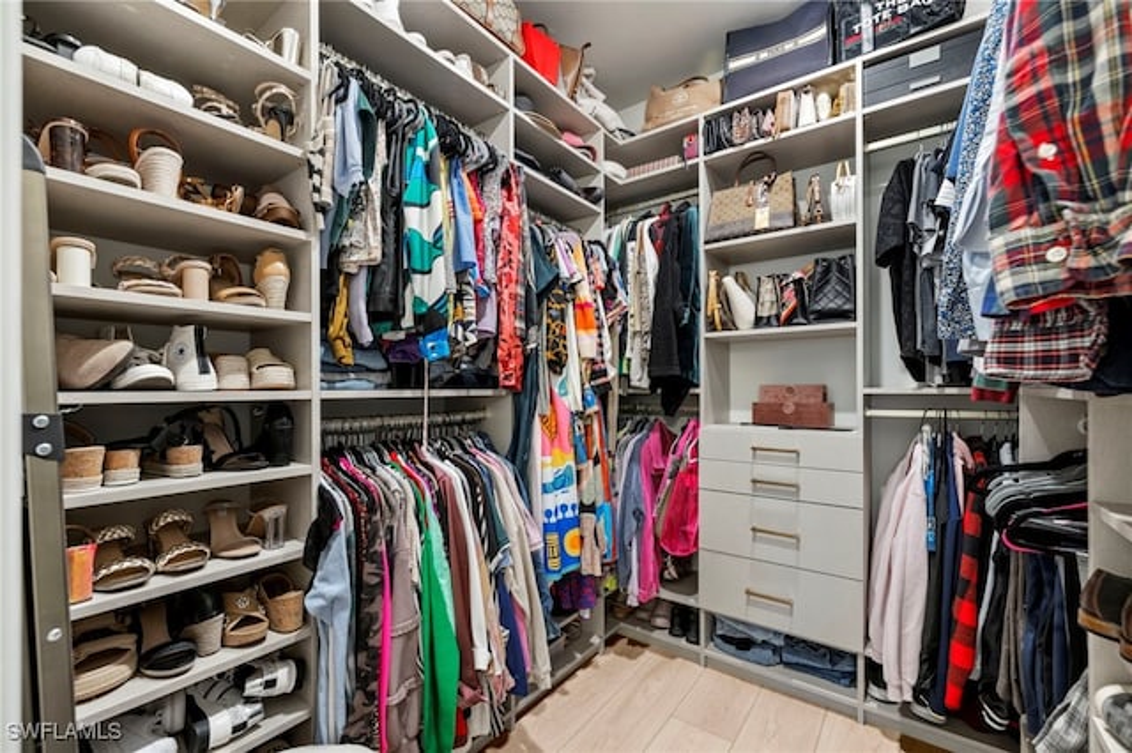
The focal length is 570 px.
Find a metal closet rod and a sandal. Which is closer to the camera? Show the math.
Metal closet rod: pixel (402, 421), depth ~ 164.6 cm
Sandal: pixel (101, 654), depth ~ 110.2 cm
Comparison: 110.2 < 164.6
Closer to the camera: sandal
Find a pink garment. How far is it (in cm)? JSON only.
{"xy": [899, 577], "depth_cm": 170.9}
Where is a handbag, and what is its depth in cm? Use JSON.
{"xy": [680, 101], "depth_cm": 223.6}
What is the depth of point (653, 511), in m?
2.182
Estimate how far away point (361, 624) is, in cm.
130.0
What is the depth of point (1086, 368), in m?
0.829
